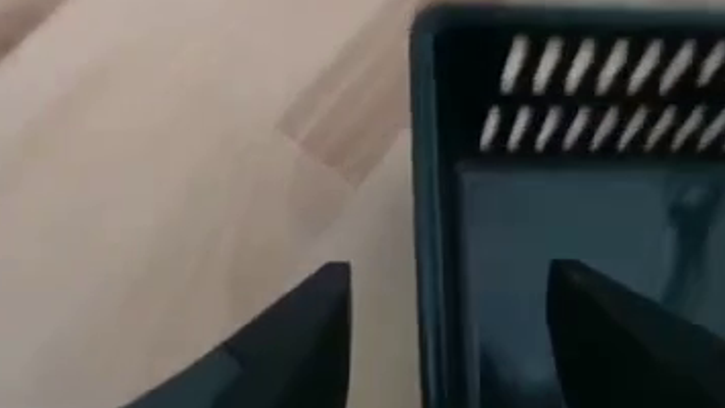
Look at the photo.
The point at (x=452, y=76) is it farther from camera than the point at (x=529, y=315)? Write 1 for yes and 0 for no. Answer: 0
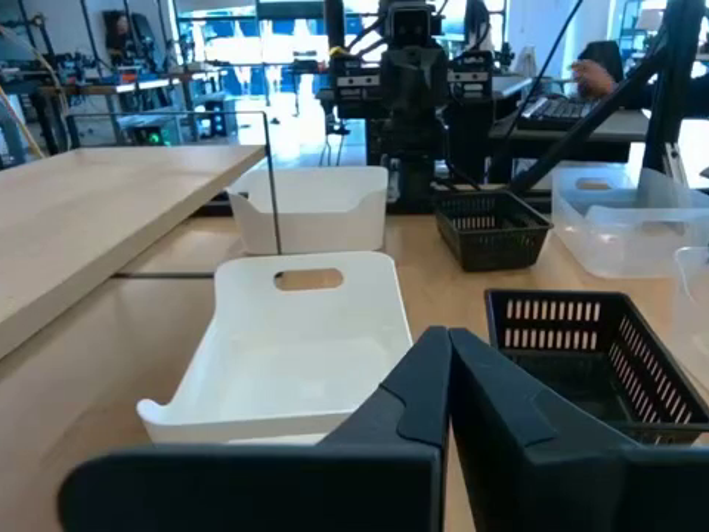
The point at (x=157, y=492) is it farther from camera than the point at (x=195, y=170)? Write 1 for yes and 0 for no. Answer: 0
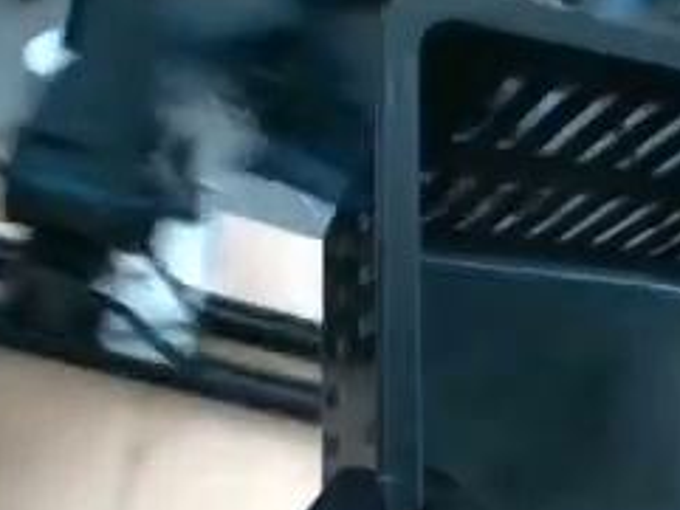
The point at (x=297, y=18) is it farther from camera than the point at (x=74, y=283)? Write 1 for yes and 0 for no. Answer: 0
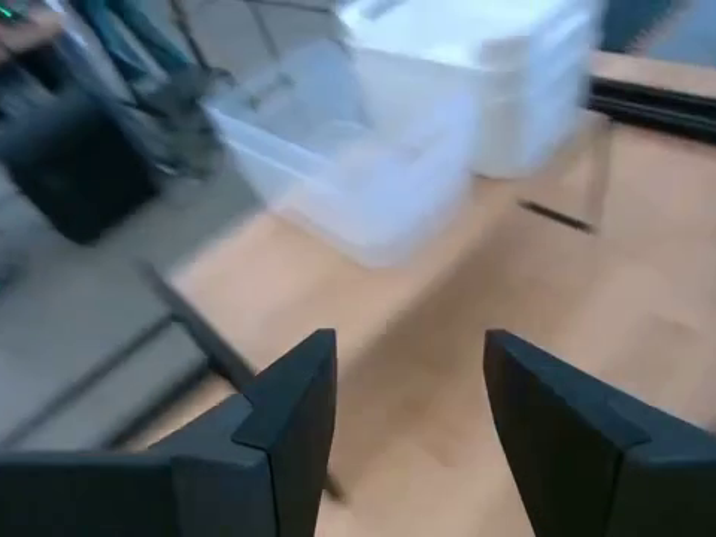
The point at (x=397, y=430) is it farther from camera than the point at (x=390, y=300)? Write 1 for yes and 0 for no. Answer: 1
